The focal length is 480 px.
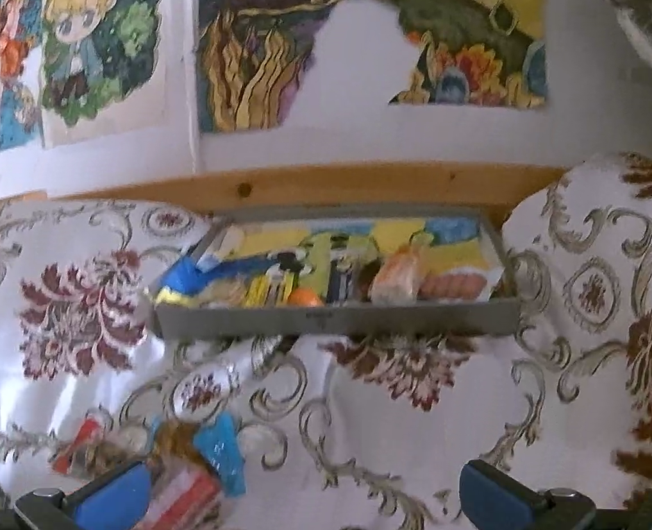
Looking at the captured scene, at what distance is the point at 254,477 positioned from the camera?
0.326 metres

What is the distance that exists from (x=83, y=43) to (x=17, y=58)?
164mm

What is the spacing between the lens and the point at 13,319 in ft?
1.333

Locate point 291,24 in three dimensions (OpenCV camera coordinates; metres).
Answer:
(-0.047, -0.368, 0.663)

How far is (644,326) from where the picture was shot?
0.299 metres

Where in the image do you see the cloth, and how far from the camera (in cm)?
(396,420), 35.2 cm

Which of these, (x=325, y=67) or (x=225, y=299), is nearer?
(x=225, y=299)

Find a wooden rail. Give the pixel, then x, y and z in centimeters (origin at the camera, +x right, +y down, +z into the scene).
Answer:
[364,183], at (5.2, -11.1, 64.1)

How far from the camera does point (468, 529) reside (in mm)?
255

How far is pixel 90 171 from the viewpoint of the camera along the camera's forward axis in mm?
753

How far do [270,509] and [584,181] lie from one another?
466 millimetres

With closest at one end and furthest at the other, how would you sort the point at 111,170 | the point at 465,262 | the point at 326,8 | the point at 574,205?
the point at 574,205 < the point at 465,262 < the point at 326,8 < the point at 111,170

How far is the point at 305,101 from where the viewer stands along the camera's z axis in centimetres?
68.9

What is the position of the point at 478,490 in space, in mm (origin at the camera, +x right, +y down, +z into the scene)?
(39, 54, 105)

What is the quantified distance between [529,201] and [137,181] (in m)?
0.592

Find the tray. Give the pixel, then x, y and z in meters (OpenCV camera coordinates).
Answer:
(338, 317), at (0.011, 0.047, 0.426)

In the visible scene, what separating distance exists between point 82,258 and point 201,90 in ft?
1.105

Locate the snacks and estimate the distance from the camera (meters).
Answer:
(165, 459), 0.319 meters

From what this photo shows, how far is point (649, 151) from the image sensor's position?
24.58 inches

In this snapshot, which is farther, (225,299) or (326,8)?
(326,8)

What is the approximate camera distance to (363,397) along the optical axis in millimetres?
372
